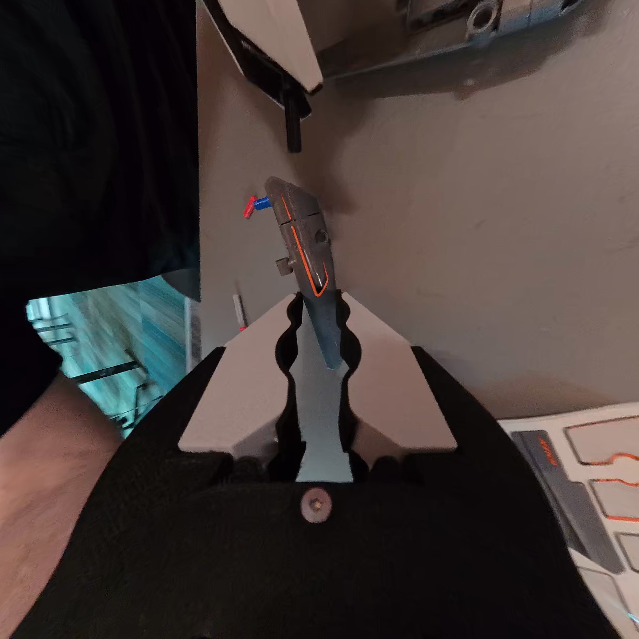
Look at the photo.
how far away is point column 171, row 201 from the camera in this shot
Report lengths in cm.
31.2

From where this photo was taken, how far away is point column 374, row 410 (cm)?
7.2

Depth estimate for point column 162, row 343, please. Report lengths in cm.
230.3

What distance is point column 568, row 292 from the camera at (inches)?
3.7

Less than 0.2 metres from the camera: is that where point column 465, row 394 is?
yes

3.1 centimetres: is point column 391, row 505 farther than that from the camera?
yes

